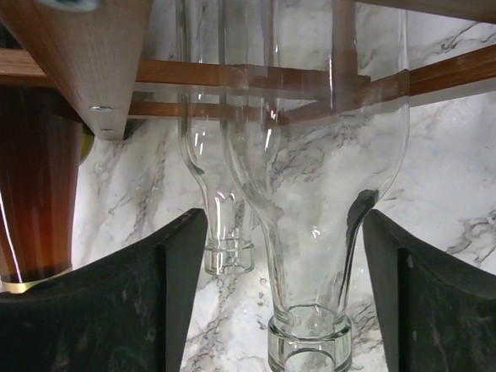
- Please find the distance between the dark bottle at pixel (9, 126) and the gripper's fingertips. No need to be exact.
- 5 inches
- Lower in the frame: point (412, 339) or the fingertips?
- point (412, 339)
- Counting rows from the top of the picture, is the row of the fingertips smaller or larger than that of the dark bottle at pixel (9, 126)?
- larger
